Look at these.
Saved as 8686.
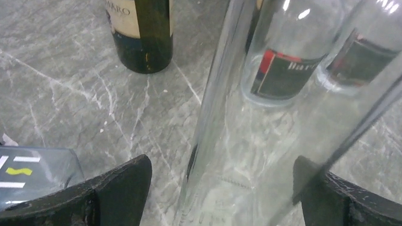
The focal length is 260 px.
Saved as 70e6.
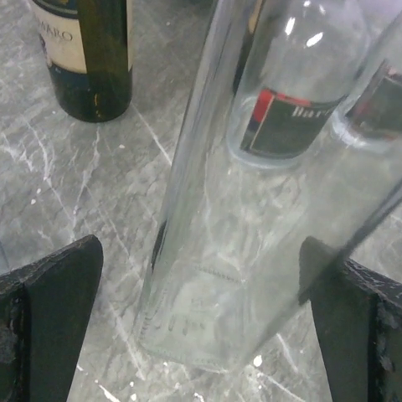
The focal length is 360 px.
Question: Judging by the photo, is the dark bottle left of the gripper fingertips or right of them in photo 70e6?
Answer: Left.

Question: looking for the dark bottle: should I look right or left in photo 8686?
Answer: Left.

